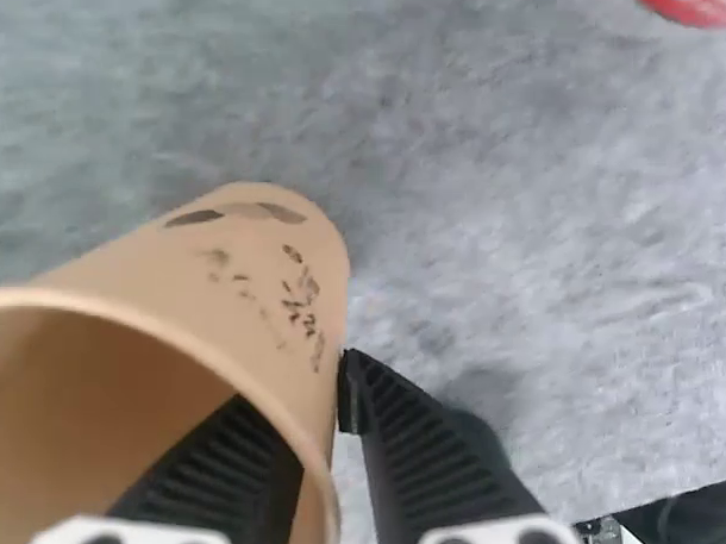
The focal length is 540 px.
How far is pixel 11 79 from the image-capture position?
0.145m

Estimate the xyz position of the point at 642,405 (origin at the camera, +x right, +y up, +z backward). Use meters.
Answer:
(0.109, -0.052, -0.212)

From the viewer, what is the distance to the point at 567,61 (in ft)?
0.525

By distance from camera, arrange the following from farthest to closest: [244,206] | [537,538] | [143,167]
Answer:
[143,167] → [244,206] → [537,538]

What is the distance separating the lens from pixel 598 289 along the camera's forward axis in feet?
0.626

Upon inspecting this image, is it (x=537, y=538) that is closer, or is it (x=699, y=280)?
(x=537, y=538)

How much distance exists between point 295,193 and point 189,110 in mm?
38

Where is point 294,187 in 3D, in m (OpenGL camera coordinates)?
(-0.021, 0.026, -0.165)

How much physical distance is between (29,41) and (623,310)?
0.203 meters

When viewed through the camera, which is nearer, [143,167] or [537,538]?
[537,538]

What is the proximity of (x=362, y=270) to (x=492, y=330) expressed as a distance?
52 millimetres

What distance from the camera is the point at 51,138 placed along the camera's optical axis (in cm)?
15.2

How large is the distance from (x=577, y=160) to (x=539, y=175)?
0.042ft

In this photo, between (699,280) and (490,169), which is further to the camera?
(699,280)

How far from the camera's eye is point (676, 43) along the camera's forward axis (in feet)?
0.528

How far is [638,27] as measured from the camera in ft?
0.519

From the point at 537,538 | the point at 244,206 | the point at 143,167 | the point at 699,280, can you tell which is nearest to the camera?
the point at 537,538

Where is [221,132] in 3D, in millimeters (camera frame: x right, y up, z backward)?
(-41, 40, -156)

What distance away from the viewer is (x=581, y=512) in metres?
0.227

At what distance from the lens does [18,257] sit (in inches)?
6.34

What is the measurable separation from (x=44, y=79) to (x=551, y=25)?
0.142m

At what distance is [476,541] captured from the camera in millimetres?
74

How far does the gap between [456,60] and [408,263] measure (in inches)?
2.49
